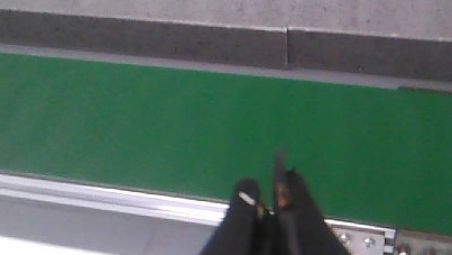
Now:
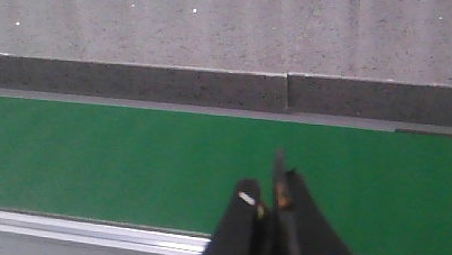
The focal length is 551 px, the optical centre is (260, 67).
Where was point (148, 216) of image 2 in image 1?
[145, 179]
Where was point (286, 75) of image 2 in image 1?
[286, 30]
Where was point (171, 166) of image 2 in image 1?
[167, 127]
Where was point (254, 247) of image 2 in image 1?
on the gripper
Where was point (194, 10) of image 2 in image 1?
out of view
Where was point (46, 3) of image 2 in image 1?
out of view
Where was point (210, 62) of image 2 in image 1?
[207, 16]
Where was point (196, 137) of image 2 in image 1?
[193, 96]
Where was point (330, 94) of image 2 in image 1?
[332, 50]
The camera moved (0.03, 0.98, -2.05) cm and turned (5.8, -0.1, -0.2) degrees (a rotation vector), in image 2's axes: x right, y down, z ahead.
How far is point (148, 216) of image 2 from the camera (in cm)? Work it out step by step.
Match in image 1: (145, 179)
Lens distortion: small
Without the rotation = (145, 179) rotated by (-5.8, 0.1, 0.2) degrees = (142, 238)
Disparity in y = 238 − 216 = 22 px
Pixels from centre = 238 − 67 = 171 px
Depth = (focal length × move down − pixels from centre × move ahead) ÷ disparity = (551 × 0.98 − 171 × (-2.05)) ÷ 22 = (539.98 − (-350.55)) ÷ 22 = 890.53 ÷ 22 = 40.5 cm
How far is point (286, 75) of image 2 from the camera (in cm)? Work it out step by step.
Match in image 1: (286, 30)
Lens distortion: small
Without the rotation = (286, 30) rotated by (-5.8, 0.1, 0.2) degrees = (287, 86)
Disparity in y = 86 − 75 = 11 px
Pixels from centre = 86 − 67 = 19 px
Depth = (focal length × move down − pixels from centre × move ahead) ÷ disparity = (551 × 0.98 − 19 × (-2.05)) ÷ 11 = (539.98 − (-38.95)) ÷ 11 = 578.93 ÷ 11 = 52.6 cm
